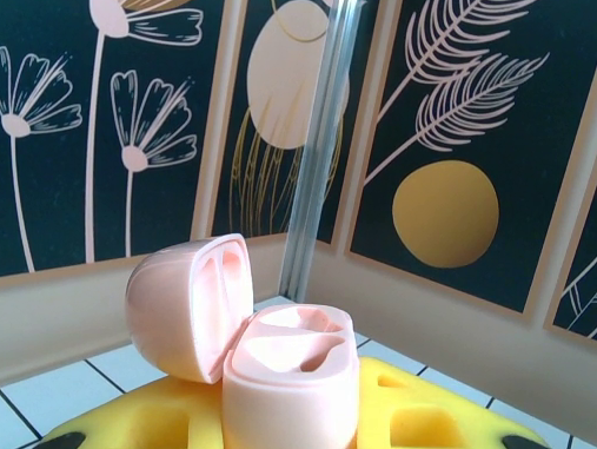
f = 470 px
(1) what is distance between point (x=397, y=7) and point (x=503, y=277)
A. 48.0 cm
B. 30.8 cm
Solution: A
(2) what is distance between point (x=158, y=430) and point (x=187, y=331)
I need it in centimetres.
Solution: 1.7 cm
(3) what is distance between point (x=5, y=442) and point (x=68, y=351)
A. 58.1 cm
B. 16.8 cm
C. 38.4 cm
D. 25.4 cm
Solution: B
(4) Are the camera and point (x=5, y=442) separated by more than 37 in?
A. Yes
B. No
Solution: B
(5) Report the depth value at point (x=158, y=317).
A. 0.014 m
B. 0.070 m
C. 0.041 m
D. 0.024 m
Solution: B
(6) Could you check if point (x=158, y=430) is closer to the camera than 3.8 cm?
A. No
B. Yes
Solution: A
